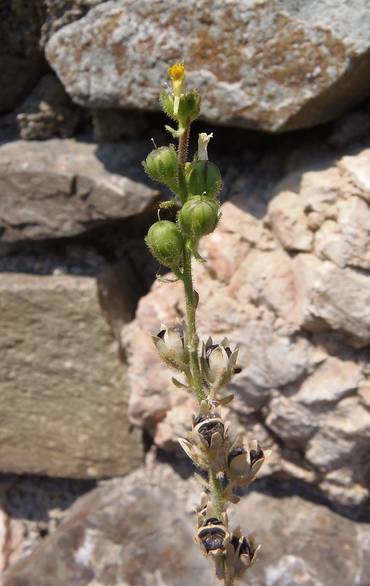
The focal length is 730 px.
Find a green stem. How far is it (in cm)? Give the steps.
Position in the image: (190, 279)
Opposite edges: (187, 120), (199, 404)
Apparent size = sqrt((199 - 187)^2 + (404 - 120)^2) = 284 px
True size ≈ 3.8 cm
Distance = focal length * true size / apparent size = 730 * 3.8 / 284 = 9.8 cm
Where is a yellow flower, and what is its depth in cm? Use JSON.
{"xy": [177, 82], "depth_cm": 9.2}
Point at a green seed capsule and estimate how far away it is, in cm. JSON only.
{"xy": [165, 242], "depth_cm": 9.4}
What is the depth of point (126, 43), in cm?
14.4
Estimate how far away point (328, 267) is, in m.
0.139
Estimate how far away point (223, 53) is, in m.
0.139
